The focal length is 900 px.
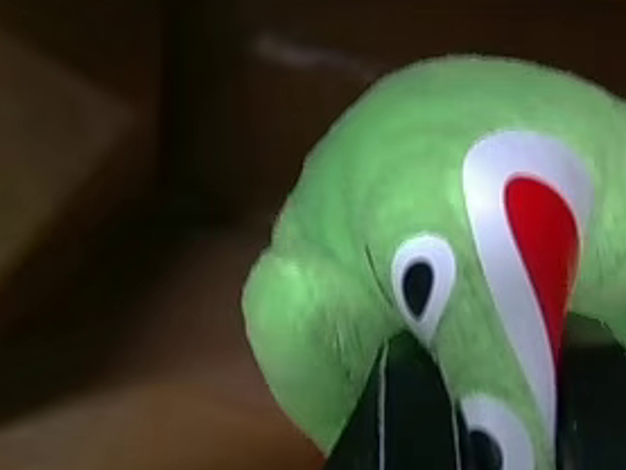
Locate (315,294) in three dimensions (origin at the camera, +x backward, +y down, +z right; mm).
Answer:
(-92, 6, 0)

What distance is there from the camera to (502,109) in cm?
9.2

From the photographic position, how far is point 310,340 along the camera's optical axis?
93mm

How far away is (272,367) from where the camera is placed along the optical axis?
97 millimetres

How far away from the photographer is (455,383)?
0.07 metres

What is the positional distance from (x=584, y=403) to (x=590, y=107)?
4.1 centimetres

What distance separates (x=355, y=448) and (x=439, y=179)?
27 millimetres

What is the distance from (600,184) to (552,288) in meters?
0.02

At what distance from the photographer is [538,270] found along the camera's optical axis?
0.08 metres

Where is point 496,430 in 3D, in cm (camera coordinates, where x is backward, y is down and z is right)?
(-6.8, 1.5, 1.4)

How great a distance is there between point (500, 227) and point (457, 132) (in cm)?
1.3

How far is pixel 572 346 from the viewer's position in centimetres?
7.9

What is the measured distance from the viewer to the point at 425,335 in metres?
0.08

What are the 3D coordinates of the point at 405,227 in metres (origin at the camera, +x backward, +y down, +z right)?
(-0.082, -0.001, 0.009)

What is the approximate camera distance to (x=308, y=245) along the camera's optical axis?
0.10m

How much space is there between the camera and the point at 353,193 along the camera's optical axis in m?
0.09

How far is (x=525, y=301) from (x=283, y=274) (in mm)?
29
